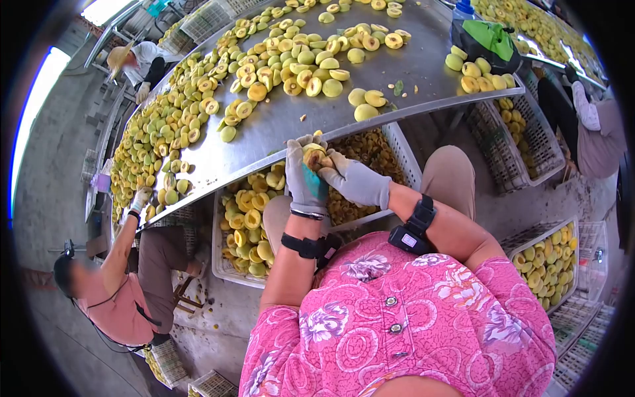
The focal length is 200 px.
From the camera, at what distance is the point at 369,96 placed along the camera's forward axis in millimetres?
475

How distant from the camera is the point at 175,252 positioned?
0.81 m

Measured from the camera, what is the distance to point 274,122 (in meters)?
0.58

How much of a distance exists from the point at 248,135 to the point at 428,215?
1.856 feet

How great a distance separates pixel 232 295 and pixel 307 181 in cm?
98.6

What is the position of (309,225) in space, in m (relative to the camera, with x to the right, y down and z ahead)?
(-0.025, 0.041, 0.368)

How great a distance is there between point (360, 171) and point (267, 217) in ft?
0.99

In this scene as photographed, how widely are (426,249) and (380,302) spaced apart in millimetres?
141

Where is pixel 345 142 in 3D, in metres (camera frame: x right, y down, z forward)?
(0.101, -0.265, 0.873)

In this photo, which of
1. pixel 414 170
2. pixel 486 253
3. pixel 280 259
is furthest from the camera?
pixel 414 170

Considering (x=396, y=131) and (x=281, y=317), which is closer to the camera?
(x=281, y=317)

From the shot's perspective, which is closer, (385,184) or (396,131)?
(385,184)

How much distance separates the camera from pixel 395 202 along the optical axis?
319 millimetres

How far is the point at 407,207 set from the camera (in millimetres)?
315

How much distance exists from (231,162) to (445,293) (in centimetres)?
64.7

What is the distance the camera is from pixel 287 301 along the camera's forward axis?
1.083ft

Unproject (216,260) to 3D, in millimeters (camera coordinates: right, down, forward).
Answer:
(-444, 242, 742)

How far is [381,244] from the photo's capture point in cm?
34.9

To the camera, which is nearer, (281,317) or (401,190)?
(281,317)

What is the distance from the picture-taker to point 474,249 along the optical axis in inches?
10.24

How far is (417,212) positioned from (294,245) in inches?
8.65

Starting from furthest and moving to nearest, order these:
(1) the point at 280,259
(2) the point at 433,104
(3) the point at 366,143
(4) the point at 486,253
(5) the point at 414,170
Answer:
1. (3) the point at 366,143
2. (5) the point at 414,170
3. (2) the point at 433,104
4. (1) the point at 280,259
5. (4) the point at 486,253

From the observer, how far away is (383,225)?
93.2 centimetres
